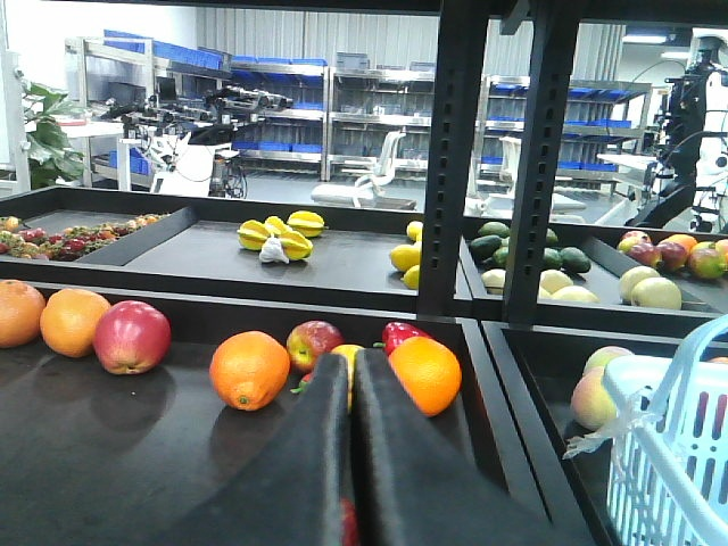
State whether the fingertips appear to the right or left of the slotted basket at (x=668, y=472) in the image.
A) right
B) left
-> B
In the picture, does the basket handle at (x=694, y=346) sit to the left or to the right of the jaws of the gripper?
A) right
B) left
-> A
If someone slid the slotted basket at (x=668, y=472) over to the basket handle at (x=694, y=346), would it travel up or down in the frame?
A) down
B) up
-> B
